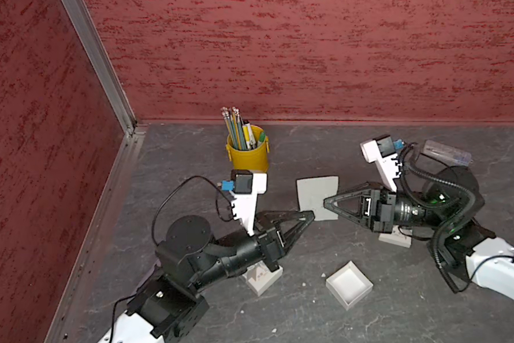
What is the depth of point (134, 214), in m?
1.039
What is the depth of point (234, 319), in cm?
87.5
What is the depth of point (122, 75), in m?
1.143
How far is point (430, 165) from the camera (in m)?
1.143
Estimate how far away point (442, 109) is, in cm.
122.5
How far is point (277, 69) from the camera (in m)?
1.109
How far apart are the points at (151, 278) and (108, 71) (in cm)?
72.9
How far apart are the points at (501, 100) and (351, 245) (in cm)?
63.0
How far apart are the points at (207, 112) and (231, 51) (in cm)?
23.7
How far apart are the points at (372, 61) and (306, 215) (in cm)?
58.6
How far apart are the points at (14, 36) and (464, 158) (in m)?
1.064
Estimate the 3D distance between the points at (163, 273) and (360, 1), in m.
0.719
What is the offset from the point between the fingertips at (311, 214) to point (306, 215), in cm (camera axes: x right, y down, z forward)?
-0.8, 0.0, -1.1
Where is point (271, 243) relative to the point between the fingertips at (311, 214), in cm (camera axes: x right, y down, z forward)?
-5.7, 3.2, -7.3
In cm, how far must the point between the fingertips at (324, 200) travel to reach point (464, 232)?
22.3
